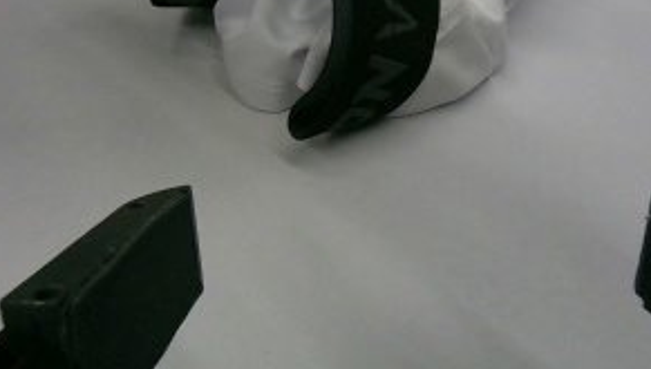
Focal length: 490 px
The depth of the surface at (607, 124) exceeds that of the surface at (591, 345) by 2.1 inches.
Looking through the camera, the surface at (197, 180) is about 6.9 inches away.
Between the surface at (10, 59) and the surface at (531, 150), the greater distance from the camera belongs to the surface at (10, 59).
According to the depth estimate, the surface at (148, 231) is 3.1 inches from the camera.
